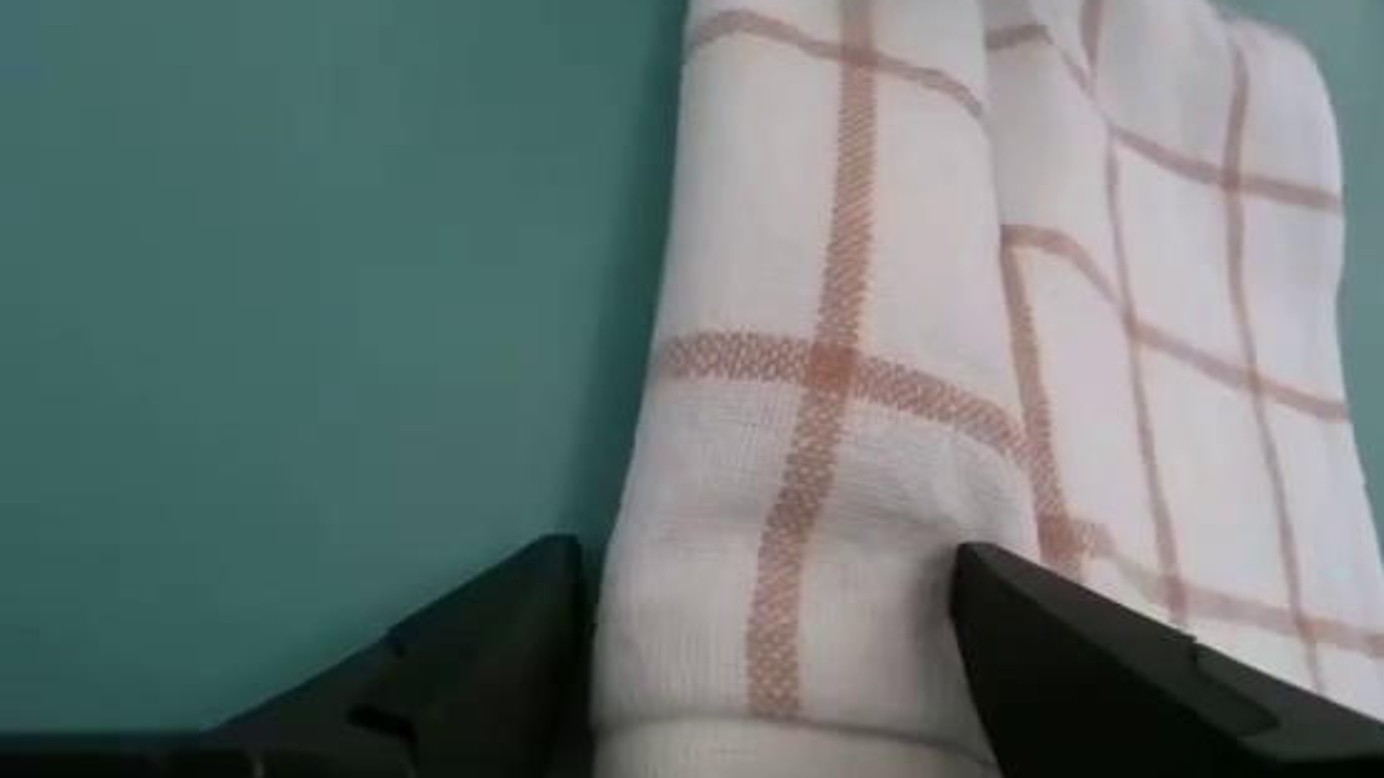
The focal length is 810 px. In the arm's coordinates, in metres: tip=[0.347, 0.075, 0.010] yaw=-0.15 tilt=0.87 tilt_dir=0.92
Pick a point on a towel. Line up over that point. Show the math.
Towel: pixel (928, 435)
Spot straight below the gripper: (763, 575)
Gap right in the image ~ 0.015 m
Gap up in the image ~ 0.016 m
Image right, in the arm's axes = (cos(yaw), sin(yaw)) = (cos(-0.15), sin(-0.15)) = (0.989, -0.149)
Image up, in the arm's axes = (-sin(yaw), cos(yaw)) = (0.149, 0.989)
Move = gap right * image right + gap up * image up = 0.015 * (0.989, -0.149) + 0.016 * (0.149, 0.989) = (0.017, 0.014) m
New position = tip + move = (0.347, 0.075) + (0.017, 0.014) = (0.364, 0.089) m
Distance to move = sqrt(0.017**2 + 0.014**2) = 0.022 m
Already lined up (within 0.02 m)? 0.022 >= 0.02, so no
